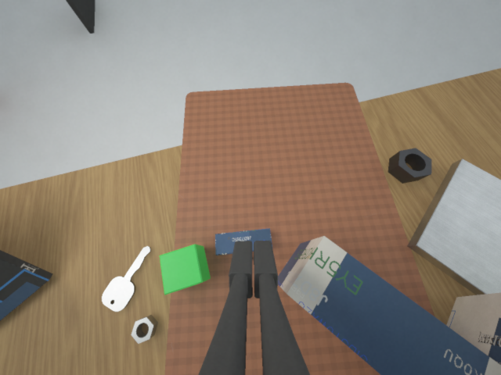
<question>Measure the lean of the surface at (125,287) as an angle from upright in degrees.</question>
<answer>~90°.</answer>
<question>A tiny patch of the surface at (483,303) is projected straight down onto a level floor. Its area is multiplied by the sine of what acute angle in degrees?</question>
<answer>~20°.</answer>
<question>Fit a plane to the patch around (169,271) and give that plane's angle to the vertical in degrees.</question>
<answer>~90°.</answer>
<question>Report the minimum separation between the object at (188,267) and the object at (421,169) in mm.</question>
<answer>~216 millimetres.</answer>
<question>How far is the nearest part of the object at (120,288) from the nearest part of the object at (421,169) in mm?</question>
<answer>~266 millimetres.</answer>
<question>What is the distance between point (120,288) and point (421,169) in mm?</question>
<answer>~321 millimetres.</answer>
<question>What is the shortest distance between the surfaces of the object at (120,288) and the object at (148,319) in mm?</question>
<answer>~18 millimetres.</answer>
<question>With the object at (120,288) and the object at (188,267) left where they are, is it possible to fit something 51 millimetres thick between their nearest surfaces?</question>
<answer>No.</answer>
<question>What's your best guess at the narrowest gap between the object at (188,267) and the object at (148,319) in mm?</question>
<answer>~29 millimetres.</answer>
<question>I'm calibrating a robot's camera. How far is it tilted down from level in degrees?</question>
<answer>~69°.</answer>
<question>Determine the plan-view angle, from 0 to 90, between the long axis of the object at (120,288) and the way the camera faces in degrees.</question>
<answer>~28°.</answer>
